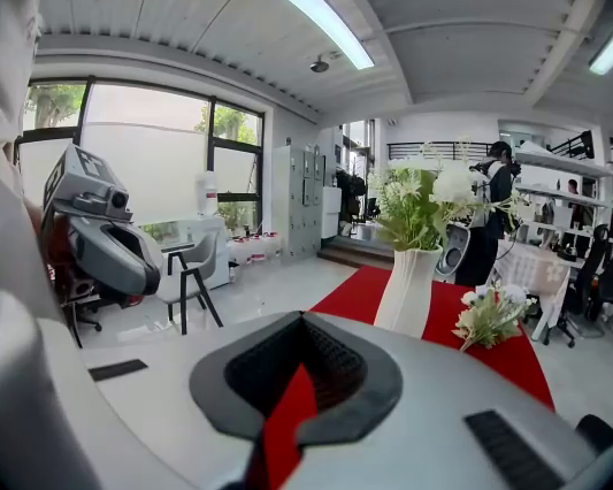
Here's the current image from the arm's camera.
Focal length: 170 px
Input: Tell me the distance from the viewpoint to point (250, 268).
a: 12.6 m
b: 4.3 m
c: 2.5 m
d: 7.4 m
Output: c
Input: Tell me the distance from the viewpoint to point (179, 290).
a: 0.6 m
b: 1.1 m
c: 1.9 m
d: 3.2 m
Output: b
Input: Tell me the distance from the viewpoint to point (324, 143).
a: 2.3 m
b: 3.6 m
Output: b
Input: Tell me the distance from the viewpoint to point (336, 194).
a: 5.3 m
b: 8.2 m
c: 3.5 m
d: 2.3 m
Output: c
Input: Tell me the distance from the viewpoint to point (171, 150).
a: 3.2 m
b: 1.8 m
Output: b
